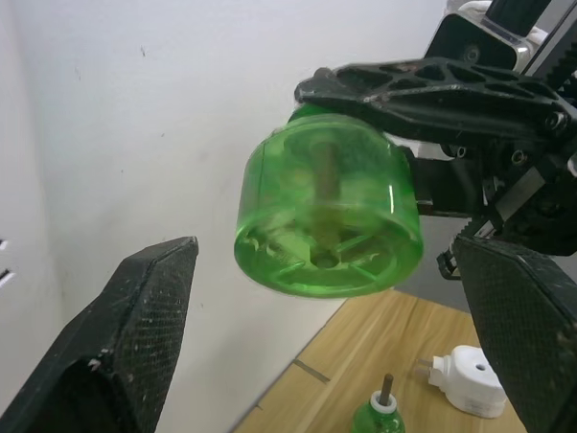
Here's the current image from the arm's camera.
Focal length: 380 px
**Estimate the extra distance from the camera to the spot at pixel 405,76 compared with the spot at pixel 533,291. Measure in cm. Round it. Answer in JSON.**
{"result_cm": 3}

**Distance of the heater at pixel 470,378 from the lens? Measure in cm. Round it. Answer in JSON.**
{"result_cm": 36}

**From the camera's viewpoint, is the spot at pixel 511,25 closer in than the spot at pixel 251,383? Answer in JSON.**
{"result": true}

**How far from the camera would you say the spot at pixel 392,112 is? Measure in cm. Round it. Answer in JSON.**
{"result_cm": 10}

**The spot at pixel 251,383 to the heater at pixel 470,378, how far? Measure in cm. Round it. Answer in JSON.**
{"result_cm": 21}

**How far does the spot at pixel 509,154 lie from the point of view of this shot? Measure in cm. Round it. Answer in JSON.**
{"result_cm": 12}

